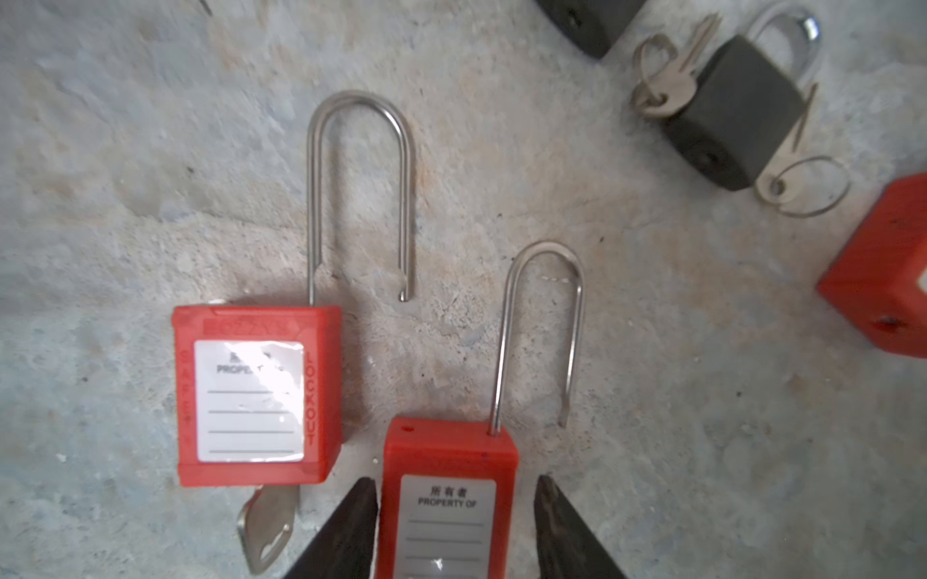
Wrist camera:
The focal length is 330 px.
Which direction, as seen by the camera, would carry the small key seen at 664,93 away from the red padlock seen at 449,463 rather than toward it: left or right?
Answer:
right
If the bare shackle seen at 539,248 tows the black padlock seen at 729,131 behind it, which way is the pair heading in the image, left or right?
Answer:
left
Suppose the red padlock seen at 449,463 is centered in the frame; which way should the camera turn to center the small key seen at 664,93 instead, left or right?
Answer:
right
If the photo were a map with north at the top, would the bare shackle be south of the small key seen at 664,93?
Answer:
yes
